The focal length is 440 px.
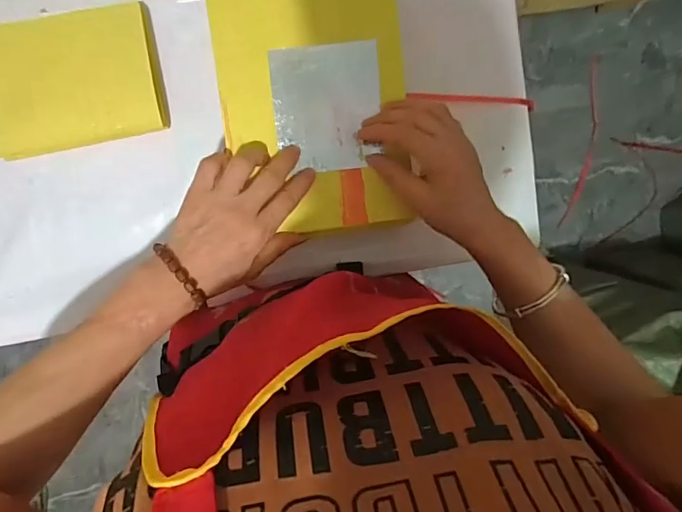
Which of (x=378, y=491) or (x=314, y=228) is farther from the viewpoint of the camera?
(x=314, y=228)

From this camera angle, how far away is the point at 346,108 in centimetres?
36.7

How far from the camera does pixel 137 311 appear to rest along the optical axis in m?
0.306

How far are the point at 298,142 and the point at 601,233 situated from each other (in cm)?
142.7

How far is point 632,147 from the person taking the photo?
1.464 meters

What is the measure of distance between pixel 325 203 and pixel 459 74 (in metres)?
0.198

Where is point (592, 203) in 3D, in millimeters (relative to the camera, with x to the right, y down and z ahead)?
(793, -175, 1495)

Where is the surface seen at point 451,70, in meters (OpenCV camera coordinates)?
(0.108, -0.186, 0.440)

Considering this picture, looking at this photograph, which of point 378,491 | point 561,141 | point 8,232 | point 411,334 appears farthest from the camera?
point 561,141

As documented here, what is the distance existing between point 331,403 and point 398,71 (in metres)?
0.277

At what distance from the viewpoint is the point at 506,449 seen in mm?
184

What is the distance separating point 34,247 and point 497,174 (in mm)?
466

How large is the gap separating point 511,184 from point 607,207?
123.8 cm

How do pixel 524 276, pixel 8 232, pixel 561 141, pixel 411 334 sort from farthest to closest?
pixel 561 141
pixel 8 232
pixel 524 276
pixel 411 334

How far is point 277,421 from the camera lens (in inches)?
7.78

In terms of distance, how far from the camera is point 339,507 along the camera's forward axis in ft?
0.558

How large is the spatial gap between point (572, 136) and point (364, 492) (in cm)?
150.4

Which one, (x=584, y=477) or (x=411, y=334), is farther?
(x=411, y=334)

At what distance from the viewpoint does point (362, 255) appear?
18.53 inches

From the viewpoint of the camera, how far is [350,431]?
0.631 feet

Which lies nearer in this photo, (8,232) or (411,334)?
(411,334)

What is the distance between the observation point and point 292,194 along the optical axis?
34.7 centimetres

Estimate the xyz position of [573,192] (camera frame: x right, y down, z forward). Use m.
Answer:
(0.727, -0.209, 1.477)
